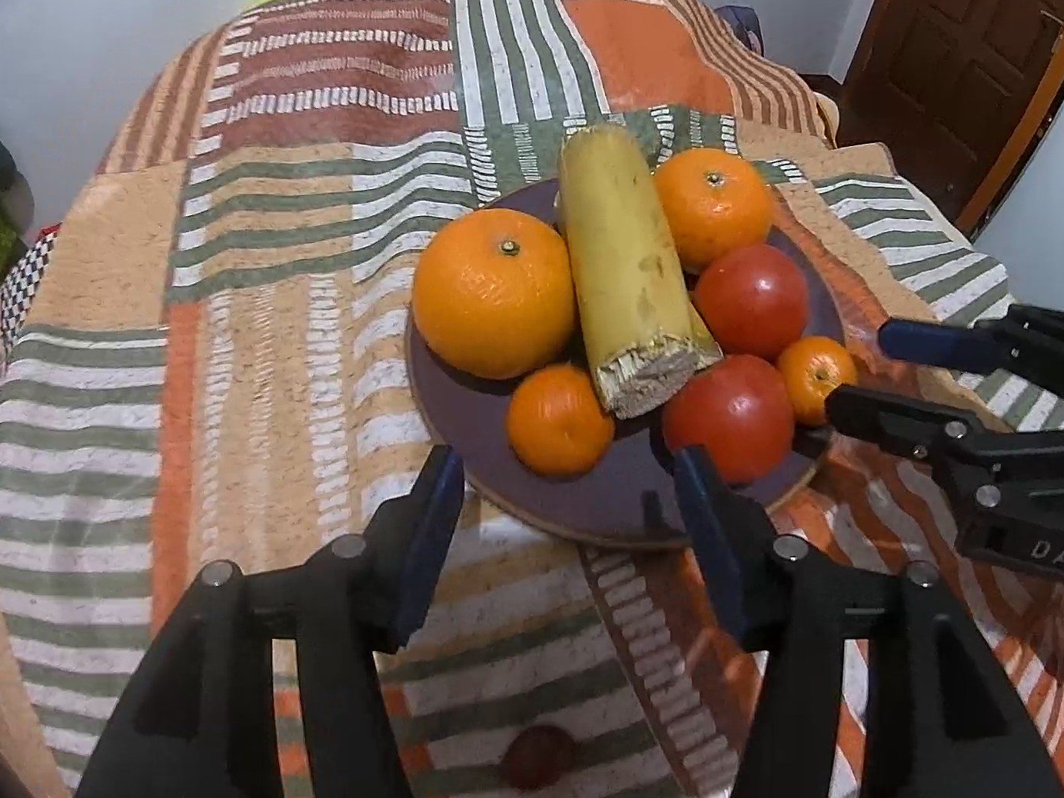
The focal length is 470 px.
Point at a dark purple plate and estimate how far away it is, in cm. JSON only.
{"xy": [619, 503], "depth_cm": 15.9}
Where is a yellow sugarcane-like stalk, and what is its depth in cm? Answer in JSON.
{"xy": [645, 337], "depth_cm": 13.8}
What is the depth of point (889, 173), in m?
0.312
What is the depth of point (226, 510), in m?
0.148
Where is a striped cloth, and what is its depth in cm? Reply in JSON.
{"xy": [205, 392], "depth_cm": 17.7}
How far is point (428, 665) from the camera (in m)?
0.124
